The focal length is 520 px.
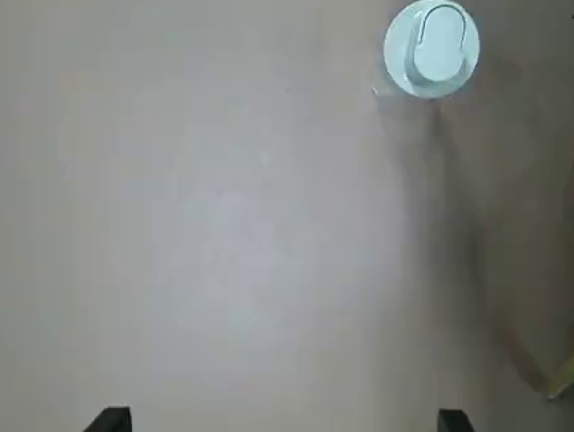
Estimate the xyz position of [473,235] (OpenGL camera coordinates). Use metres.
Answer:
(0.210, -0.022, -0.571)

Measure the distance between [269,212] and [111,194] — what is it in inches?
7.14

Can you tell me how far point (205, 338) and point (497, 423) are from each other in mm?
377

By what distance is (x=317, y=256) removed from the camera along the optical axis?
1.947ft

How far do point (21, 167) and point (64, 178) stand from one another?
0.162ft

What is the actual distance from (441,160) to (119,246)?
379mm

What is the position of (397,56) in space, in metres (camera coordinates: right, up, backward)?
(0.071, 0.101, -0.333)

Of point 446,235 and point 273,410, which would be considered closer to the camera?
point 446,235

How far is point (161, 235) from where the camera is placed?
1.984 ft

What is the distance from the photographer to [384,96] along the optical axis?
55.0cm

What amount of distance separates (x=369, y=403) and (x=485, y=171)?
1.023 feet

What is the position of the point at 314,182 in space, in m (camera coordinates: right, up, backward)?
(0.032, 0.037, -0.576)

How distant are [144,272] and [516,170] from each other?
438mm

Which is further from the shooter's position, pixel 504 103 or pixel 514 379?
pixel 514 379

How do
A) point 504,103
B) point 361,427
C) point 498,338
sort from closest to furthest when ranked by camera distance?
point 504,103 → point 498,338 → point 361,427

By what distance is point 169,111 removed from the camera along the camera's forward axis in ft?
1.883

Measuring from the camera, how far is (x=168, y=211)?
1.961 feet

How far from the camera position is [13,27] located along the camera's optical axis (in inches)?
22.49

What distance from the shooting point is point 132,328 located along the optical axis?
2.076 feet

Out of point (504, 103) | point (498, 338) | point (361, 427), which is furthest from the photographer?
point (361, 427)

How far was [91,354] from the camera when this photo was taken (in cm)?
64.4

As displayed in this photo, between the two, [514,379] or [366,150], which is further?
[514,379]

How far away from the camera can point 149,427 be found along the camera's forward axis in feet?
2.160
